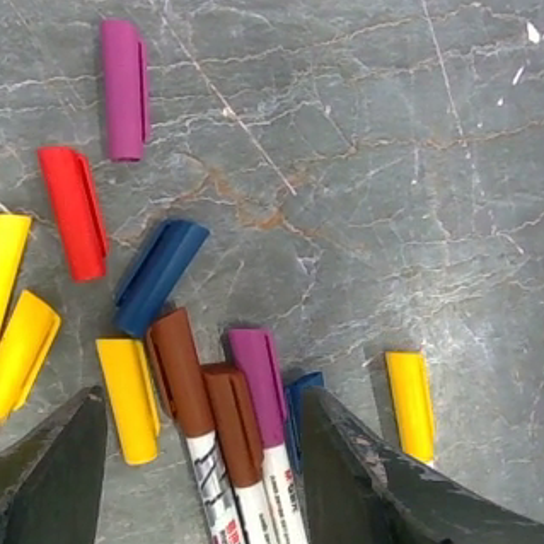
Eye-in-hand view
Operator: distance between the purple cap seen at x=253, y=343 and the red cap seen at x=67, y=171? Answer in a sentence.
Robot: That's roughly 80 millimeters.
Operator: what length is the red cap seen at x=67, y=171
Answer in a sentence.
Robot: My estimate is 40 millimeters.
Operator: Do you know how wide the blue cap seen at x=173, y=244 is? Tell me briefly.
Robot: The blue cap seen at x=173, y=244: about 15 millimeters.
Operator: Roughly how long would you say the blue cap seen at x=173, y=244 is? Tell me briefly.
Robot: About 41 millimeters, I think.
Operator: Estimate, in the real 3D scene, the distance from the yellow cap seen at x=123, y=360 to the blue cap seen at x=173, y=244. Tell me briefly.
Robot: Looks like 39 millimeters.
